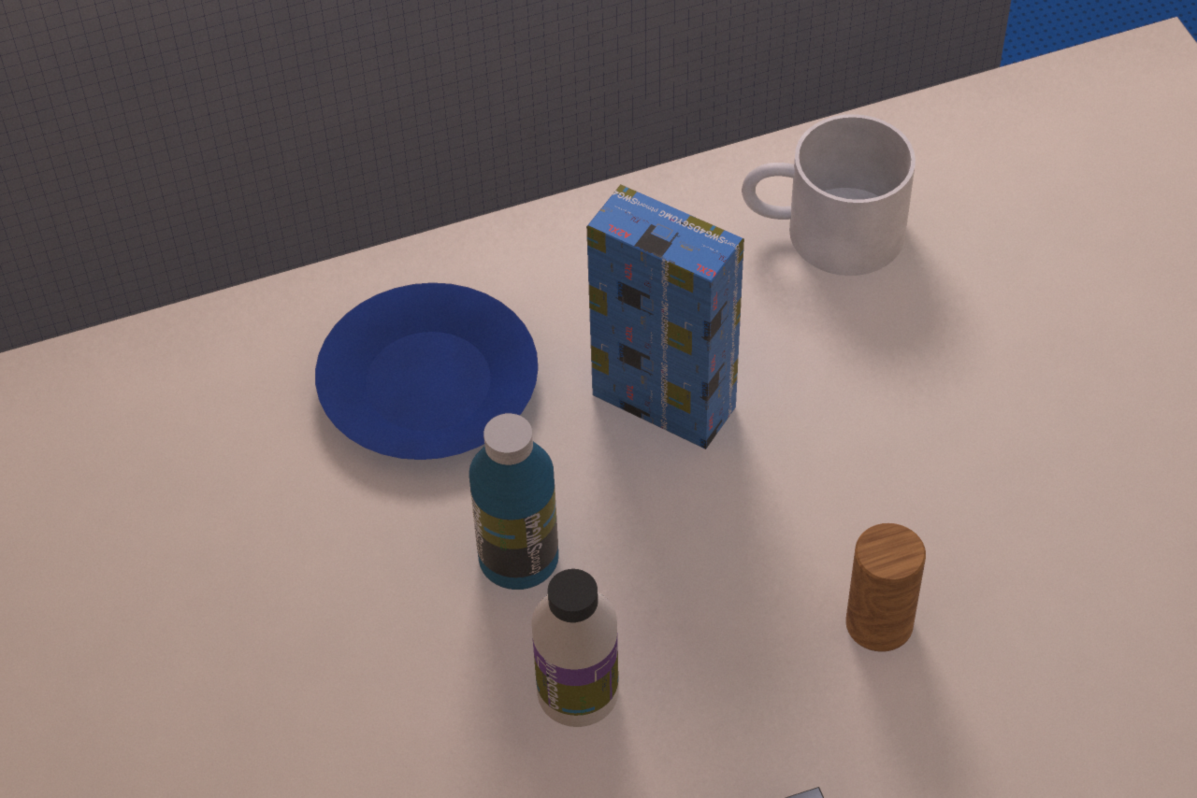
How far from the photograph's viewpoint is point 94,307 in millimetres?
2012

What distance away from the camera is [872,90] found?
2.161 meters

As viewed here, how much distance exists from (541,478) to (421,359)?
0.730 ft

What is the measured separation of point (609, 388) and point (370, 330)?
181mm

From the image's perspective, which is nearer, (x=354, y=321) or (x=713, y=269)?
(x=713, y=269)

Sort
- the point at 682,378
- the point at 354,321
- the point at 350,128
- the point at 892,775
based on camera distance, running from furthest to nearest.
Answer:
1. the point at 350,128
2. the point at 354,321
3. the point at 682,378
4. the point at 892,775

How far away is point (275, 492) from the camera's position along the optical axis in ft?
5.092

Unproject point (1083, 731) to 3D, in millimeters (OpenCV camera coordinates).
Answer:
(306, 209, 1431)

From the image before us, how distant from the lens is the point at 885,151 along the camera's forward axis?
1.659 m

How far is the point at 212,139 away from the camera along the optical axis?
1906 millimetres

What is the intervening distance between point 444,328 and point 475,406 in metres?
0.073

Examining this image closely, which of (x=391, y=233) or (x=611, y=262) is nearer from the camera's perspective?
(x=611, y=262)

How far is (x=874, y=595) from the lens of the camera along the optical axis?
4.646ft

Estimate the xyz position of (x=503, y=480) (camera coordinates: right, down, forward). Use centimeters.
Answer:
(-5.9, 5.1, 141.6)

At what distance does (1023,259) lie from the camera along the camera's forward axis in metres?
1.664

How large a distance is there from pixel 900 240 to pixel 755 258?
10.6cm

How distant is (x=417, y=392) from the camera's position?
1.596 meters
